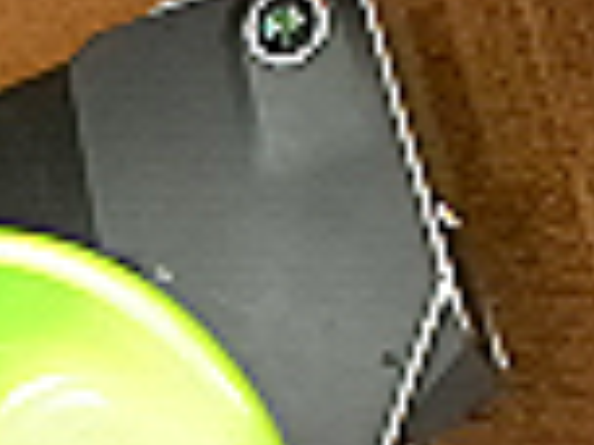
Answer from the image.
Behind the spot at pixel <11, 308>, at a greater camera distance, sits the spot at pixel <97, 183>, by 36.5 centimeters.
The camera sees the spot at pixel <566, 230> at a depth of 70.9 centimeters.
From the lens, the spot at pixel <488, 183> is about 72.2 centimeters away.
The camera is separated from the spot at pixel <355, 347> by 43.8 centimeters.
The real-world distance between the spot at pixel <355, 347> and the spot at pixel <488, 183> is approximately 33.8 centimeters.
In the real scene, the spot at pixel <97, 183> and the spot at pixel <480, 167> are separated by 38.5 centimeters, point to point.
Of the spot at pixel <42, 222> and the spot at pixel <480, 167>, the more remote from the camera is the spot at pixel <480, 167>.
